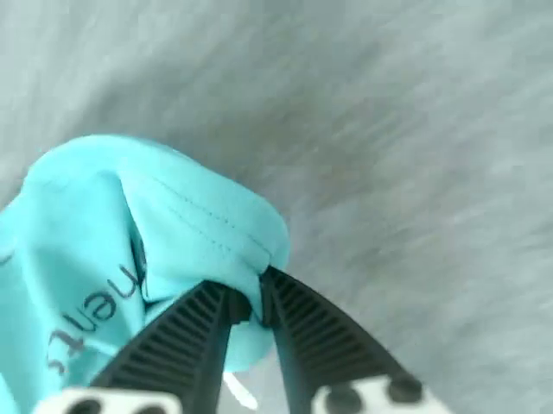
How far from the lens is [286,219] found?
0.20m

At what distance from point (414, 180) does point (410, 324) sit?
7.6 cm

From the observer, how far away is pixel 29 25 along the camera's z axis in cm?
19.7

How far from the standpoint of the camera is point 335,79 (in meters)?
0.19

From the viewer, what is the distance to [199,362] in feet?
0.29

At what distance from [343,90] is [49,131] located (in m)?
0.15

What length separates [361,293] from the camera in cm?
20.5

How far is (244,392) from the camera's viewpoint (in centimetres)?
22.0

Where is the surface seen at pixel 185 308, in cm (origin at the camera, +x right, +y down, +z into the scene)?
(-2.5, 2.7, 10.7)

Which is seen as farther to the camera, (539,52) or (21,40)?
(21,40)

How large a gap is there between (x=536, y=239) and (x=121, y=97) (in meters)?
0.22

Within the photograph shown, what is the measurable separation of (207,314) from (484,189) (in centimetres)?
15.1

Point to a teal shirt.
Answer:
(130, 250)

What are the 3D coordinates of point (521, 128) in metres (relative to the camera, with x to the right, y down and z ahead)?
(0.116, -0.037, 0.184)

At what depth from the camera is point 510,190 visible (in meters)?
0.19

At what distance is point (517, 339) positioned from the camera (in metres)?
0.20
